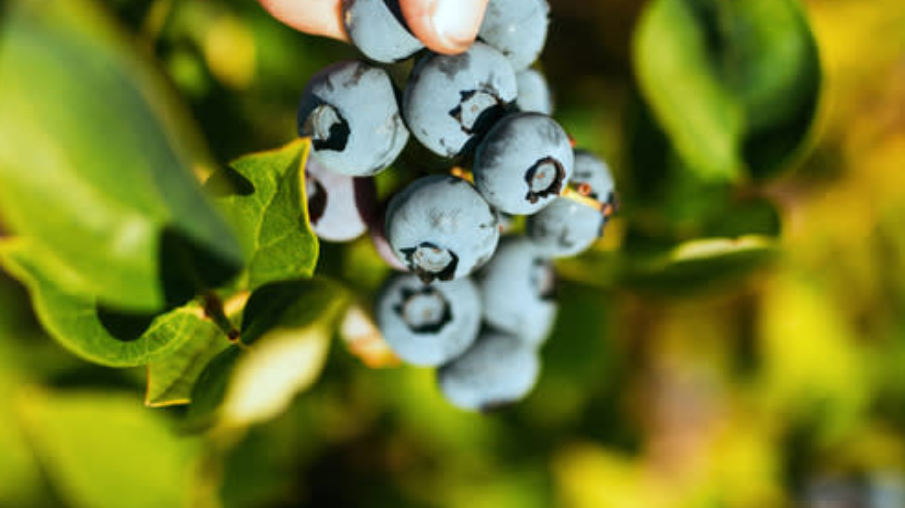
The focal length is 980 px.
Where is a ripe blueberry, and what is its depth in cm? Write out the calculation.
Pixel: (351, 118)
Endpoints: (327, 66), (377, 173)
Apparent span = sqrt((377 - 327)^2 + (173 - 66)^2) = 118 px
Physical span ≈ 1.7 cm
Depth = focal length * physical span / apparent span = 980 * 1.7 / 118 = 14.1 cm
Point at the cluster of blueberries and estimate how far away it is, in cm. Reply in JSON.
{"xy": [452, 211], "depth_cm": 13.5}
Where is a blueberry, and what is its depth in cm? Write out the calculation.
Pixel: (458, 98)
Endpoints: (412, 132), (503, 59)
Apparent span = sqrt((503 - 412)^2 + (132 - 59)^2) = 117 px
Physical span ≈ 1.6 cm
Depth = focal length * physical span / apparent span = 980 * 1.6 / 117 = 13.4 cm
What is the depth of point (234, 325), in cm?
14.3
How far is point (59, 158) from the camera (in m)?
0.10
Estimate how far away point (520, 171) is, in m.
0.13
